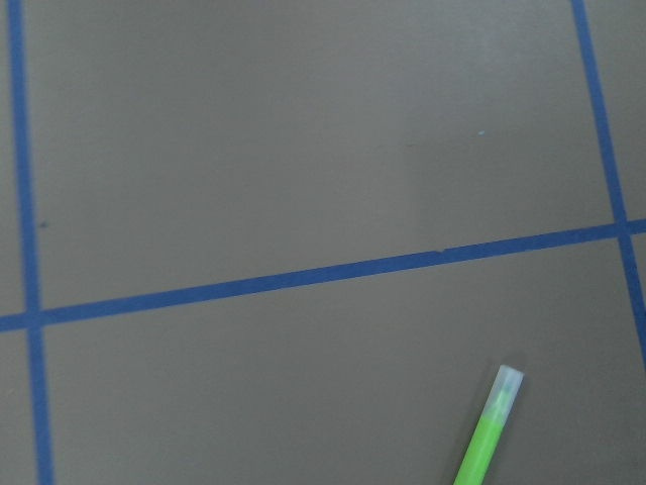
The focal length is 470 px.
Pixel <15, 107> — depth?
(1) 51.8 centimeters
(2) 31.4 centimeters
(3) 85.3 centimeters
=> 2
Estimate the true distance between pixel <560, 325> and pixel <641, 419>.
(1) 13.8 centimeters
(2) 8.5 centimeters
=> 2
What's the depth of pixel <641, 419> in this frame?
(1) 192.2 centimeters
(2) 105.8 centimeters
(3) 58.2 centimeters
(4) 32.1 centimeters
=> 4
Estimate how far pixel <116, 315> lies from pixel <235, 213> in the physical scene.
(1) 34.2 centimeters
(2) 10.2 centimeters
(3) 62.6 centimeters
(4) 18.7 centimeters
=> 2
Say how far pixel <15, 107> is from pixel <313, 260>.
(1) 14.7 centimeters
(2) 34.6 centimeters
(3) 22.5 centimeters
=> 3
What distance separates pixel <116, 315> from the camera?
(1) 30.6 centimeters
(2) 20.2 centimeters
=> 1
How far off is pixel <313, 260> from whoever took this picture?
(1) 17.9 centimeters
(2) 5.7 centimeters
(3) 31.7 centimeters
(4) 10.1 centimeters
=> 3
